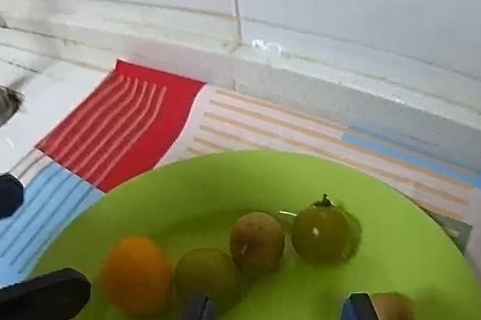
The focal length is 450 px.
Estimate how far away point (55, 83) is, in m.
0.345
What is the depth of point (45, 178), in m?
0.254
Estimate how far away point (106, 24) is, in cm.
31.4
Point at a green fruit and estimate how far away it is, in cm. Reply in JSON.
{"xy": [205, 272], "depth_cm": 18.6}
